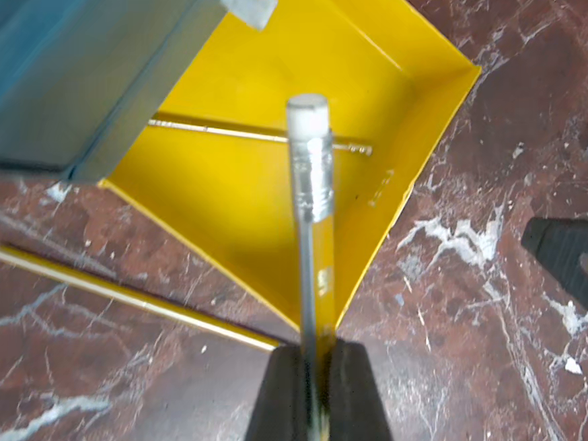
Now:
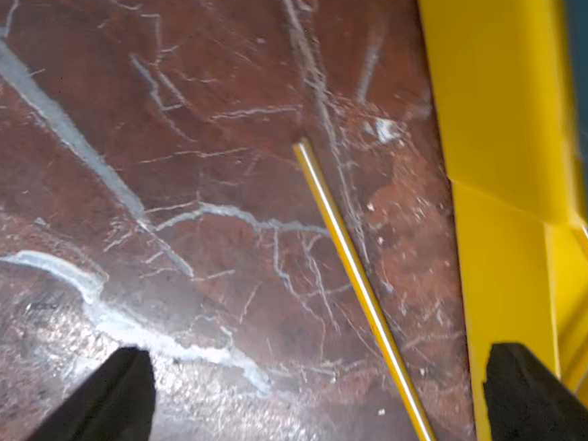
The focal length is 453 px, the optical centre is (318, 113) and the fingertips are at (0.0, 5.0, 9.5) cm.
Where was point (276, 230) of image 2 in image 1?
[31, 311]
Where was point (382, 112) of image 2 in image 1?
[47, 184]
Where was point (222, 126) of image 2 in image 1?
out of view
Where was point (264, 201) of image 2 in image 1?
[7, 302]
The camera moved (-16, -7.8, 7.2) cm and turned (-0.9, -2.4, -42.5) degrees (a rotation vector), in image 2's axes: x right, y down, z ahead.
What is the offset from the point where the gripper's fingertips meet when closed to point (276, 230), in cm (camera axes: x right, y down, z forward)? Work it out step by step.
Same point in image 1: (31, 311)
Lens distortion: small
Corrected for the turn = (31, 311) rotated by (0.9, 2.4, 42.5) degrees = (3, 67)
Disparity in x = 3 - 276 = -273 px
Pixels from centre = 3 - 318 = -315 px
Depth = (focal length × move right - pixels from centre × move ahead) / disparity = (453 × (-16) - (-315) × 7.2) / (-273) = (-7248 - (-2268)) / (-273) = -4980 / (-273) = 18.2 cm
Right of the camera ≈ -1.7 cm
Down from the camera ≈ 4.4 cm
From the fingertips = (right, down, depth) - fingertips = (-1.7, 4.4, 18.2) - (0.0, 5.0, 9.5) = (-1.7, -0.6, 8.7) cm
Between the fingers? no
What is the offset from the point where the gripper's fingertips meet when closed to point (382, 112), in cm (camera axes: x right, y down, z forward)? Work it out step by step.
Same point in image 1: (47, 184)
Lens distortion: small
Corrected for the turn = (47, 184) rotated by (0.9, 2.4, 42.5) degrees = (95, -15)
Disparity in x = 95 - 382 = -287 px
Pixels from centre = 95 - 318 = -223 px
Depth = (focal length × move right - pixels from centre × move ahead) / disparity = (453 × (-16) - (-223) × 7.2) / (-287) = (-7248 - (-1605.6)) / (-287) = -5642.4 / (-287) = 19.7 cm
Right of the camera = (x - centre x) × depth / focal length = (382 - 318) × 19.7 / 453 = 2.8 cm
Down from the camera = (y - centre y) × depth / focal length = (112 - 113) × 19.7 / 453 = 0.0 cm
From the fingertips = (right, down, depth) - fingertips = (2.8, 0.0, 19.7) - (0.0, 5.0, 9.5) = (2.8, -5.0, 10.2) cm
Between the fingers? no
